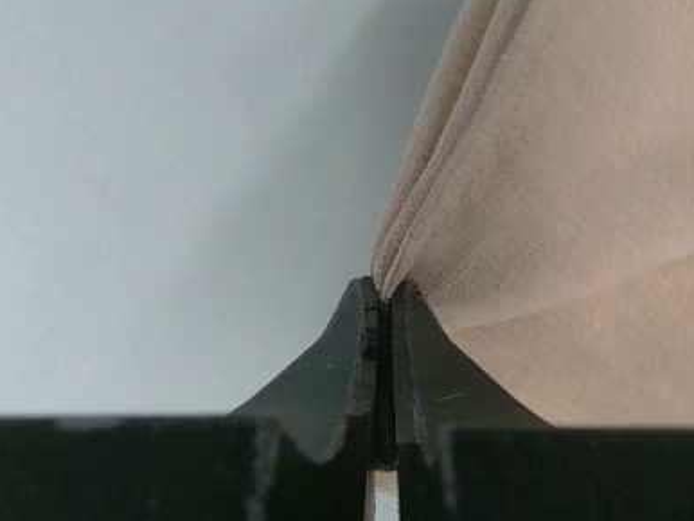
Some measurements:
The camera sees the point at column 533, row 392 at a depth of 237 millimeters.
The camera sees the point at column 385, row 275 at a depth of 226 millimeters.
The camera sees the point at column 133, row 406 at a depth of 239 millimeters.
